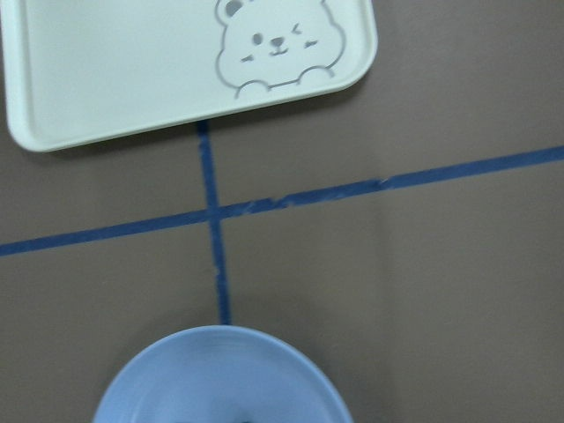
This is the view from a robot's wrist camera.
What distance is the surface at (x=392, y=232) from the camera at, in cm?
~30.0 cm
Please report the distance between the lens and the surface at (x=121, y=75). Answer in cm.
~34.1 cm
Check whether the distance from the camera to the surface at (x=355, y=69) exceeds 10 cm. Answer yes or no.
yes
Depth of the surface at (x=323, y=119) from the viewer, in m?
~0.314 m
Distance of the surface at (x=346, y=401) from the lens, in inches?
~11.7 in
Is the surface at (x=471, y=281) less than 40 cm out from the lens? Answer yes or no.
yes
